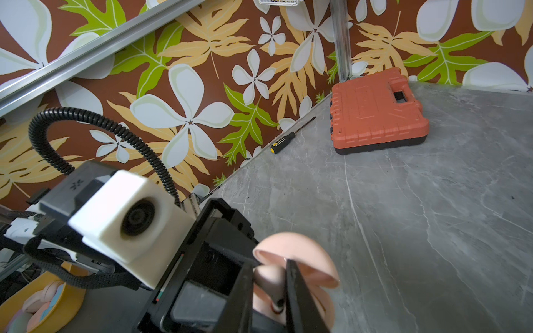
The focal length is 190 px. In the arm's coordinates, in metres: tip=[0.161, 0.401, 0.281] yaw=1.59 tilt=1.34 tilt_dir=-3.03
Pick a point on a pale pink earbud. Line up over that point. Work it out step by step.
Pale pink earbud: pixel (269, 280)
Where the gripper would land: (273, 279)
Gap right in the image ~ -0.002 m
Gap up in the image ~ -0.001 m
Image right, in the arm's axes = (cos(yaw), sin(yaw)) = (cos(1.59), sin(1.59)) = (-0.019, 1.000)
Image up, in the arm's axes = (-sin(yaw), cos(yaw)) = (-1.000, -0.019)
Move = gap right * image right + gap up * image up = -0.002 * (-0.019, 1.000) + (-0.001) * (-1.000, -0.019) = (0.001, -0.002) m
Target = tip + move = (0.161, 0.401) + (0.001, -0.002) = (0.162, 0.399) m
Distance to move = sqrt(0.001**2 + (-0.002)**2) = 0.002 m
Already lined up (within 0.02 m)? 0.002 < 0.02, so yes
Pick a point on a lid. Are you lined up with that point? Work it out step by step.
Lid: pixel (300, 253)
Where the gripper would land: (273, 279)
Gap right in the image ~ 0.017 m
Gap up in the image ~ 0.008 m
Image right, in the arm's axes = (cos(yaw), sin(yaw)) = (cos(1.59), sin(1.59)) = (-0.019, 1.000)
Image up, in the arm's axes = (-sin(yaw), cos(yaw)) = (-1.000, -0.019)
Move = gap right * image right + gap up * image up = 0.017 * (-0.019, 1.000) + 0.008 * (-1.000, -0.019) = (-0.008, 0.017) m
Target = tip + move = (0.161, 0.401) + (-0.008, 0.017) = (0.153, 0.418) m
Distance to move = sqrt((-0.008)**2 + 0.017**2) = 0.019 m
Lined up (within 0.02 m)? 0.019 < 0.02, so yes
